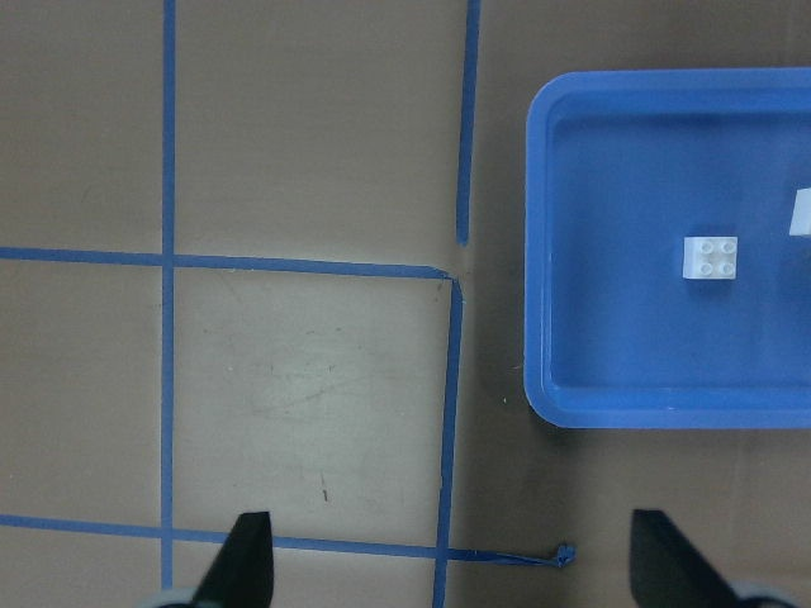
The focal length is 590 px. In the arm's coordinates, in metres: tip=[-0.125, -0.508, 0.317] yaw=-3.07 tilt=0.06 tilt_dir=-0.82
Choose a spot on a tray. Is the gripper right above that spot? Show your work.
Tray: at (659, 356)
Spot straight below the gripper: (443, 350)
Error right in the picture: about 0.175 m
Error up in the picture: about -0.007 m
Picture right, in the arm's axes = (cos(yaw), sin(yaw)) = (cos(-3.07), sin(-3.07)) = (-0.997, -0.072)
Picture up, in the arm's axes = (-sin(yaw), cos(yaw)) = (0.072, -0.997)
Move = error right * picture right + error up * picture up = 0.175 * (-0.997, -0.072) + (-0.007) * (0.072, -0.997) = (-0.175, -0.006) m
Target = tip + move = (-0.125, -0.508) + (-0.175, -0.006) = (-0.300, -0.514) m
Distance to move = sqrt((-0.175)^2 + (-0.006)^2) = 0.175 m
Lined up (within 0.02 m)? 0.175 >= 0.02, so no
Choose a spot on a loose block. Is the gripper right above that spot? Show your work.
Loose block: at (710, 257)
Spot straight below the gripper: (443, 350)
Error right in the picture: about 0.203 m
Error up in the picture: about 0.073 m
Picture right, in the arm's axes = (cos(yaw), sin(yaw)) = (cos(-3.07), sin(-3.07)) = (-0.997, -0.072)
Picture up, in the arm's axes = (-sin(yaw), cos(yaw)) = (0.072, -0.997)
Move = error right * picture right + error up * picture up = 0.203 * (-0.997, -0.072) + 0.073 * (0.072, -0.997) = (-0.197, -0.087) m
Target = tip + move = (-0.125, -0.508) + (-0.197, -0.087) = (-0.322, -0.595) m
Distance to move = sqrt((-0.197)^2 + (-0.087)^2) = 0.215 m
Lined up (within 0.02 m)? 0.215 >= 0.02, so no
